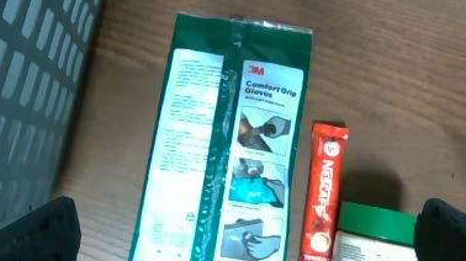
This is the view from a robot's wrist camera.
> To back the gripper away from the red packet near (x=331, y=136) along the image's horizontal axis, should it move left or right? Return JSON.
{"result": "left"}
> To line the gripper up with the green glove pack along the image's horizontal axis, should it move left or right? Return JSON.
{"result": "left"}
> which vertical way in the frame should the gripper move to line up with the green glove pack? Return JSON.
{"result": "down"}
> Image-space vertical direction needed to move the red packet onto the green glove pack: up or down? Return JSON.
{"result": "down"}
